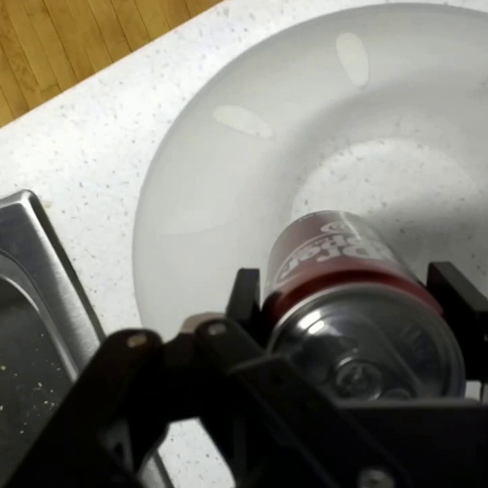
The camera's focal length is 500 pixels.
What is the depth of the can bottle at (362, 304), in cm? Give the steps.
Physical size ≈ 4.9 cm
Endpoints: (263, 307), (437, 303)
Size in pixels = √((437 - 263)² + (307 - 303)²) = 174 px
Depth = focal length · physical size / size in pixels = 500 · 4.9 / 174 = 14.1 cm
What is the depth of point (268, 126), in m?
0.232
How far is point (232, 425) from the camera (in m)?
0.104
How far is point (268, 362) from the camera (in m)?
0.102
